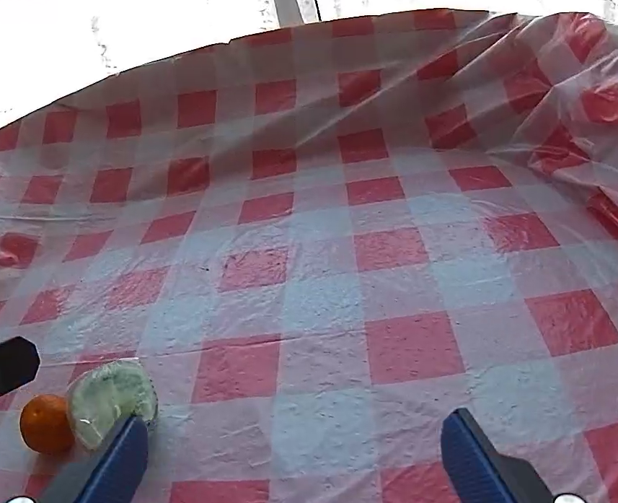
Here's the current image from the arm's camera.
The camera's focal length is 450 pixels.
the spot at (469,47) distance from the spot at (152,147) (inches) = 17.3
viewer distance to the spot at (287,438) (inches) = 8.9
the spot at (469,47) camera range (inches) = 19.5
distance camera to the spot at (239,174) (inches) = 21.8
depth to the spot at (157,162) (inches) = 22.4
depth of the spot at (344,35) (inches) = 22.0
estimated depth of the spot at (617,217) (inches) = 12.2
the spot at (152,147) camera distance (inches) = 22.8
